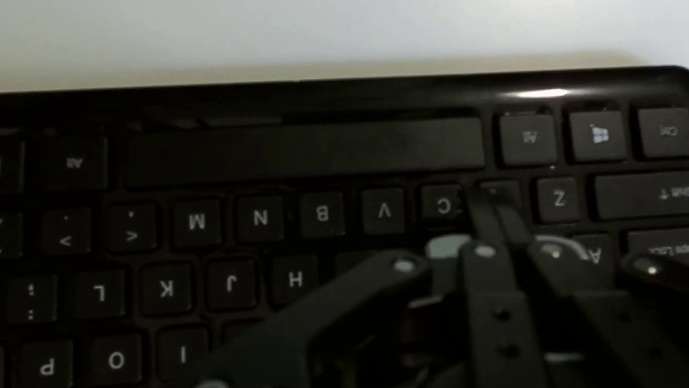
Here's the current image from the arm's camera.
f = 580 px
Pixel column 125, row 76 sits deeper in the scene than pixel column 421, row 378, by 0.075 meters.
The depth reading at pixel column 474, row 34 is 0.203 meters.
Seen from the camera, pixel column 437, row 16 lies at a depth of 0.203 meters.
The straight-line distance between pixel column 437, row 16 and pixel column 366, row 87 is 0.041 meters.
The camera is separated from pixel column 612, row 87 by 0.190 meters.
